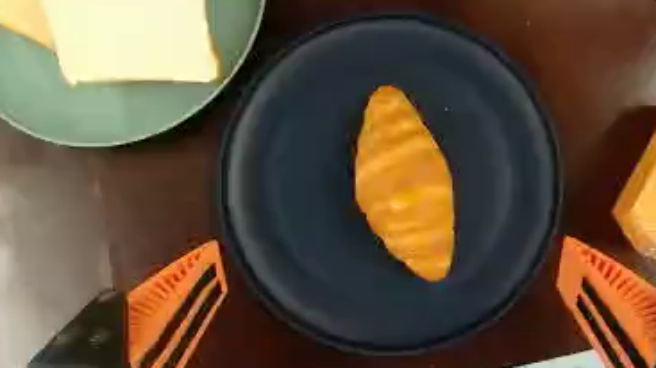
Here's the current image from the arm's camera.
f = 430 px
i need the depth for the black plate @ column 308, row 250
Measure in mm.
325 mm
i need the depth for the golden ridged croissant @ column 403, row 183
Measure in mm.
289 mm
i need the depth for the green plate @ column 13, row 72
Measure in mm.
343 mm
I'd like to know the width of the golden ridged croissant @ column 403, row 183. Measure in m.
0.068 m
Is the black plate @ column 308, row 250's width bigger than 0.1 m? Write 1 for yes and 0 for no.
1
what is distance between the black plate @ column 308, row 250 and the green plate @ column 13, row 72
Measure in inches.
11.2 in
